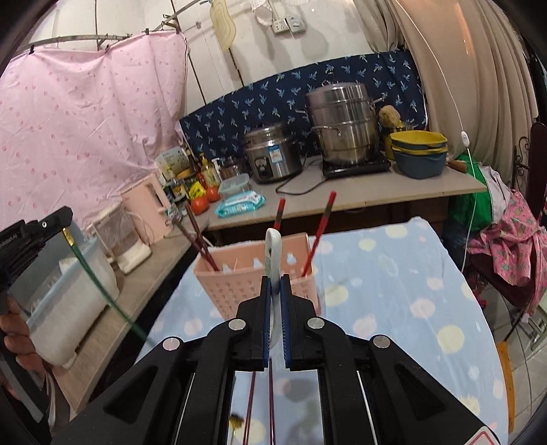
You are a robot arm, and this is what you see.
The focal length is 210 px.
[INFO] depth excess of the spot at (177,170) over the spot at (116,104): 44.8 centimeters
[INFO] camera depth of the spot at (321,52): 87.1 centimeters
[INFO] range to the spot at (131,125): 84.0 centimeters
